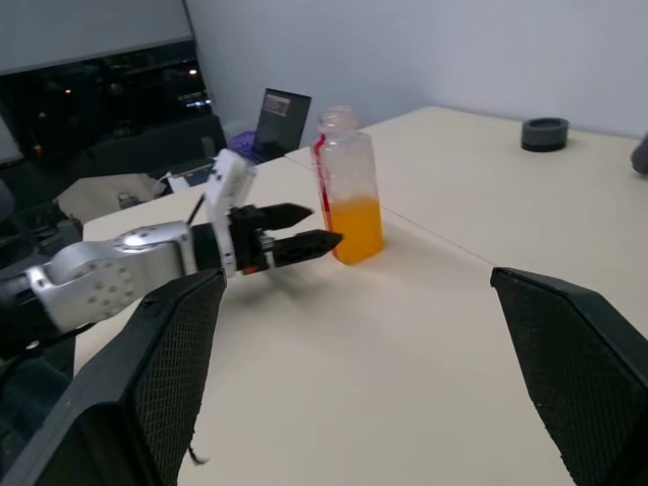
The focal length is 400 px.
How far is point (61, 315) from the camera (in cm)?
29.9
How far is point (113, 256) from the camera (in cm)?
31.2
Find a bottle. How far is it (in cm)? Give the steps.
Location: (342, 152)
Opposite edges: (334, 107), (363, 259)
Span in the image = √((363 - 334)² + (259 - 107)²) = 155 px
Real span ≈ 15.6 cm
Depth = focal length · real span / span in the image = 400 · 15.6 / 155 = 40.3 cm
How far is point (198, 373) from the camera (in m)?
0.081
